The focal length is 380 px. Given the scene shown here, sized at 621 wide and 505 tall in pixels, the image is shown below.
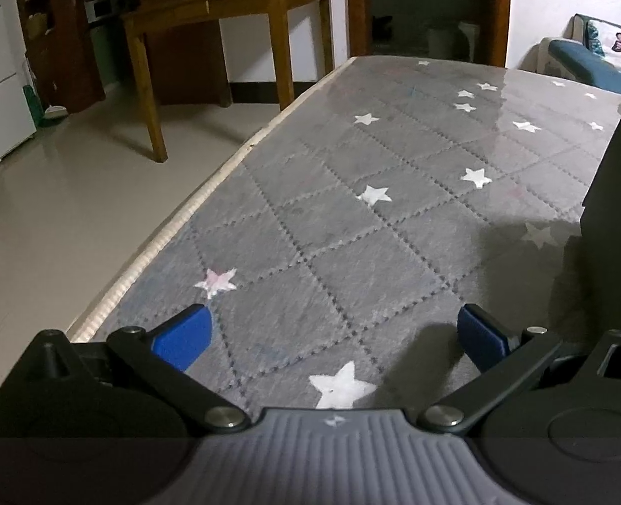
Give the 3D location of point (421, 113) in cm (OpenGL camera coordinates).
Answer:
(10.5, 13.2, -33.1)

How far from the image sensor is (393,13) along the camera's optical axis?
110.60 inches

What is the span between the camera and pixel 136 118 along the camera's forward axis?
2.40 m

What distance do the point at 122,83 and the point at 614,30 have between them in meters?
4.03

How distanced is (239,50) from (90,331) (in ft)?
7.64

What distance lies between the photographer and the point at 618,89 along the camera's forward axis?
85.3cm

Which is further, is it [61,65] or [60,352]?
[61,65]

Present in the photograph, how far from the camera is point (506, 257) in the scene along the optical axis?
0.18 m

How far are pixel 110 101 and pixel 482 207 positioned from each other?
3.57m

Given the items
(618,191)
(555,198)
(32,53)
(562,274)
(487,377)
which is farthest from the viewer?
(32,53)

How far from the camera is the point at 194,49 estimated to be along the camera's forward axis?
7.089 ft

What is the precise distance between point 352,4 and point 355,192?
195.3 centimetres

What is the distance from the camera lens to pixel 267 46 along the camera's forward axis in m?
2.02

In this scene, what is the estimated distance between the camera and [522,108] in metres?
0.33

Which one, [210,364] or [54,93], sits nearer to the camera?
[210,364]

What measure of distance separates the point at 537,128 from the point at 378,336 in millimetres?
279

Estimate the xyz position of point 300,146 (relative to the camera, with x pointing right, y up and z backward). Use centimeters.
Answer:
(-0.9, 8.5, -29.6)

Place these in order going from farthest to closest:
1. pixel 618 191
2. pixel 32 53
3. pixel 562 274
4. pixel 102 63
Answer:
pixel 102 63, pixel 32 53, pixel 562 274, pixel 618 191

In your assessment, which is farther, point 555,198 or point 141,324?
point 555,198

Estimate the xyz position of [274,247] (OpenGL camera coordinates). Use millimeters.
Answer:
(-20, 2, -207)

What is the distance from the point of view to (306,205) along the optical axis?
235mm

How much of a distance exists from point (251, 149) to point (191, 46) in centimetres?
237.5

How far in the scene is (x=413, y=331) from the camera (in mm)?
158
